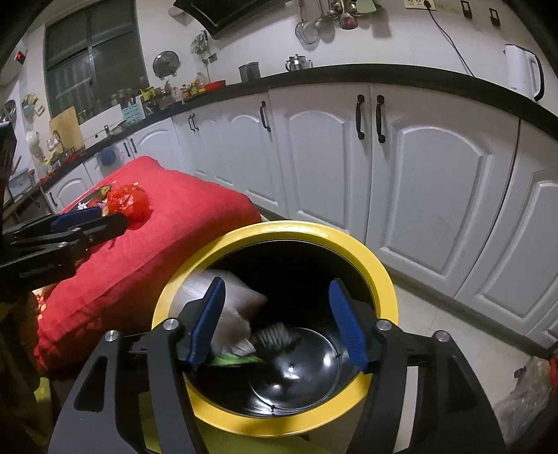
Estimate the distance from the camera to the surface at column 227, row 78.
approximately 58 inches
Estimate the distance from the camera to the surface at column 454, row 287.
approximately 19 inches
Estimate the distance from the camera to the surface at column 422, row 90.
approximately 12 inches
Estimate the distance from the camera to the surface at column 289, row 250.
approximately 12 inches
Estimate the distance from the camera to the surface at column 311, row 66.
approximately 38 inches
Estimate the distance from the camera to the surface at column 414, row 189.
approximately 19 inches
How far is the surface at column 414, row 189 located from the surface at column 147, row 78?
approximately 96 inches
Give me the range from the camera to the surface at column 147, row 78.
approximately 58 inches
